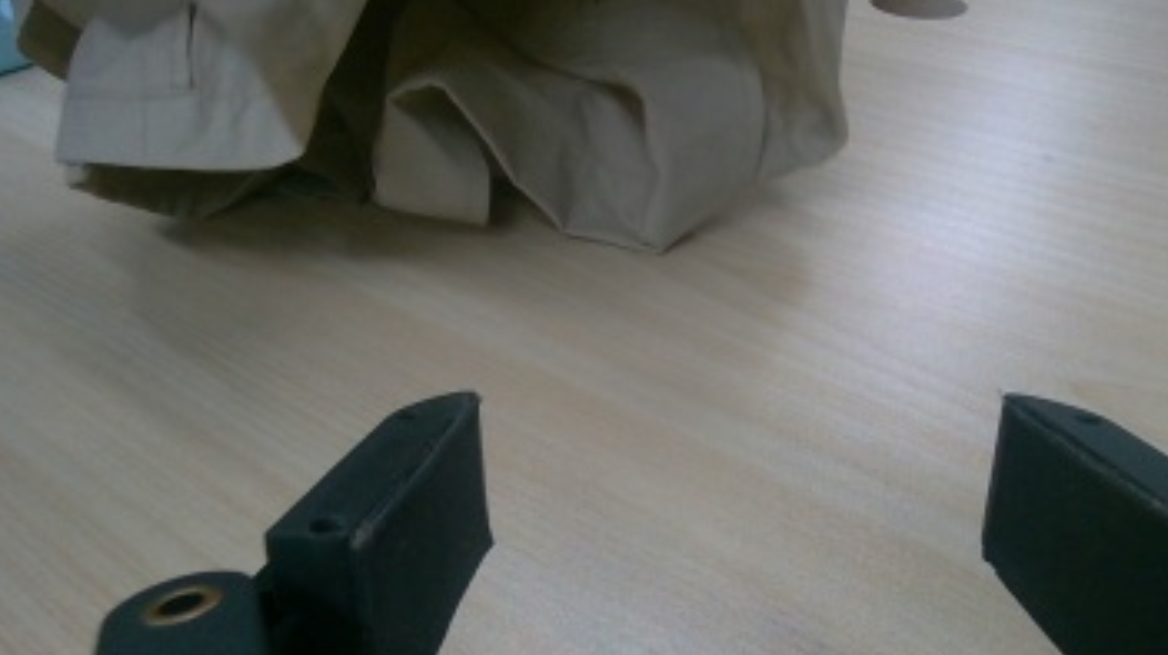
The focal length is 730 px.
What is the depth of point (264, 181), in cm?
23.7
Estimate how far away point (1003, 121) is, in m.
0.275
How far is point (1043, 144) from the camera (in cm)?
26.1
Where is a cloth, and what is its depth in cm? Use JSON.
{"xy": [597, 101], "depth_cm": 21.1}
